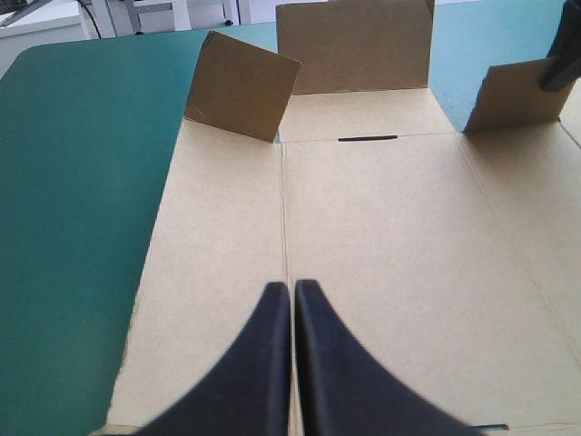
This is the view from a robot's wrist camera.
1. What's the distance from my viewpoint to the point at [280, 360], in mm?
Its depth is about 80 mm.
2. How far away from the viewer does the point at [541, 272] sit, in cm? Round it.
The camera is 31 cm from the point at [541, 272].
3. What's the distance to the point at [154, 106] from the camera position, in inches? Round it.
The point at [154, 106] sits about 20 in away.
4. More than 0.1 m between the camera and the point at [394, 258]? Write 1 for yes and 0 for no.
1
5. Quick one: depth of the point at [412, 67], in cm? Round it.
I'd estimate 50 cm.
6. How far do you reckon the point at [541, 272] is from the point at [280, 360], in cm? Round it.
Roughly 29 cm in a straight line.
